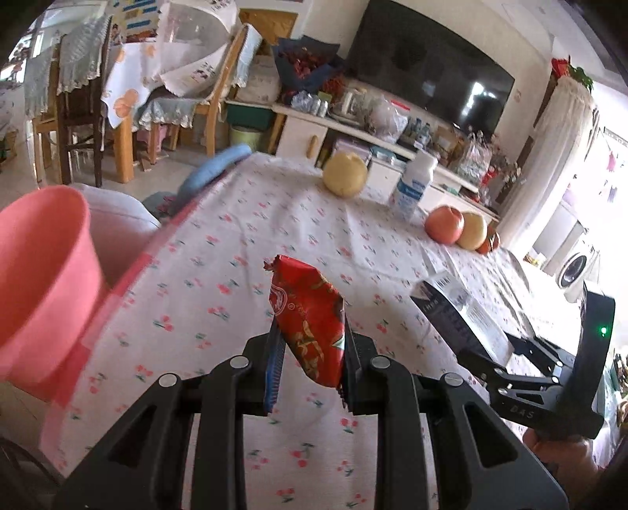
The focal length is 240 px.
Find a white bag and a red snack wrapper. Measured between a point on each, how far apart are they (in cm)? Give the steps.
White bag: at (118, 224), depth ≈ 21.7 cm
Red snack wrapper: at (310, 318), depth ≈ 9.6 cm
Gap in the image plane ≈ 23.7 cm
Depth gap = 21.7 - 9.6 = 12.1 cm
Straight-line distance = sqrt(gap in the image plane^2 + depth gap^2) = sqrt(23.7^2 + 12.1^2) = 26.6 cm
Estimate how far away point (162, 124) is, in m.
1.18
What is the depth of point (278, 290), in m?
0.11
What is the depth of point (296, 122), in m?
1.22
